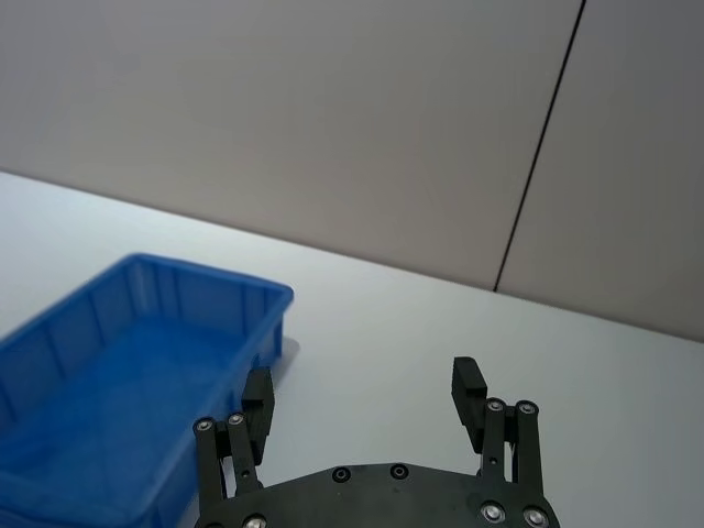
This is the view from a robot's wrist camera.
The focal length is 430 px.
Depth-wise, which is further back, the surface at x=111, y=150 or the surface at x=591, y=509? Use a full sentence.
=> Comparing how far the surface at x=111, y=150 and the surface at x=591, y=509 are from the camera, the farther is the surface at x=111, y=150.
Between the surface at x=264, y=224 and the surface at x=612, y=187, which is at greater depth? Use a full sentence.
=> Between the surface at x=264, y=224 and the surface at x=612, y=187, the one lying at greater depth is the surface at x=264, y=224.
Find out if the surface at x=695, y=363 is farther than 35 cm from the camera
=> yes
The surface at x=131, y=267 is how far from the camera? Give it in centimeters. Use a full sentence.
=> From the lens, the surface at x=131, y=267 is about 42.7 cm away.
